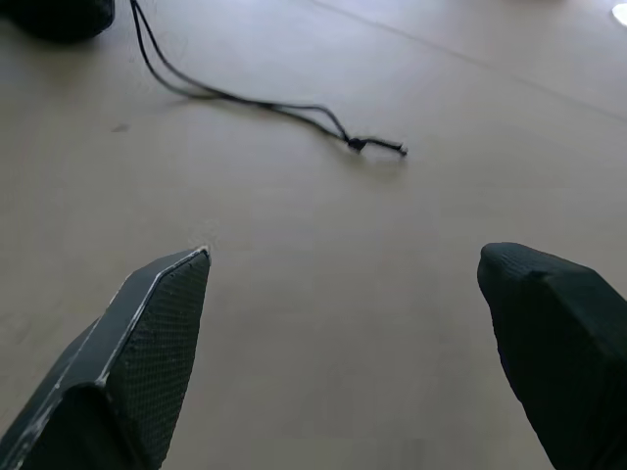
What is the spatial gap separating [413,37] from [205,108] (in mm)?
187

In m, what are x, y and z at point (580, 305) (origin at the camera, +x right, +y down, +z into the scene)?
(0.044, 0.011, 0.063)

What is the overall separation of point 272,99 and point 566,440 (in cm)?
21.5

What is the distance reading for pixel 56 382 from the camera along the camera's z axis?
2.15 inches

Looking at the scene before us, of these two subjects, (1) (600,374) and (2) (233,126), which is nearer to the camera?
(1) (600,374)

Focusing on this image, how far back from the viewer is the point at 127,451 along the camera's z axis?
60 millimetres

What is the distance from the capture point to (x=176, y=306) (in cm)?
7.7

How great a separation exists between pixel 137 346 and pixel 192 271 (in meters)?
0.027

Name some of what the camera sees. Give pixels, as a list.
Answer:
- cord (244, 98)

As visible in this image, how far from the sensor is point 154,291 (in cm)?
6.8

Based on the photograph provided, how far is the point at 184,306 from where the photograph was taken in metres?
0.081

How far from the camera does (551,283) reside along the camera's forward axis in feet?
0.221

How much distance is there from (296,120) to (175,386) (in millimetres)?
176

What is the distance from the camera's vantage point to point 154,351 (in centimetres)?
6.6

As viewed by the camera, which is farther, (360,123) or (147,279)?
(360,123)

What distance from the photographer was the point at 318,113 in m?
0.227

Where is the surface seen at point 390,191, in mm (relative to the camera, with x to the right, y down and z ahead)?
(40, -22, 190)

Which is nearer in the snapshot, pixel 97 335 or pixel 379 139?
pixel 97 335
